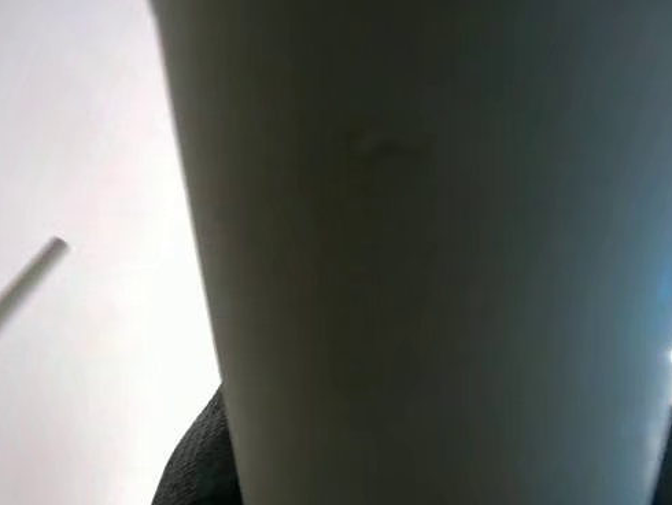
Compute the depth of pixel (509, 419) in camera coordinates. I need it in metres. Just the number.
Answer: 0.05
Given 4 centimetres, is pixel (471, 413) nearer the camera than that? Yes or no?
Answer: no
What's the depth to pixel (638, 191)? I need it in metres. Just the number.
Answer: 0.05
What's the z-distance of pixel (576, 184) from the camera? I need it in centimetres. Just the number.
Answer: 5
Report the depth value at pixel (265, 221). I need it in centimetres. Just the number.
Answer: 5
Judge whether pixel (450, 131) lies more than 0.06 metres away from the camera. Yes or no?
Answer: no
